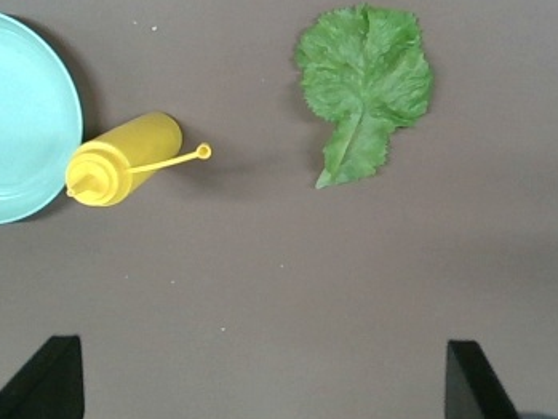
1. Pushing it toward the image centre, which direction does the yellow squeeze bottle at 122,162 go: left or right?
Right.
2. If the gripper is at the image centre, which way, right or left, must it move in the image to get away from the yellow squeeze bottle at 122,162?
Right.
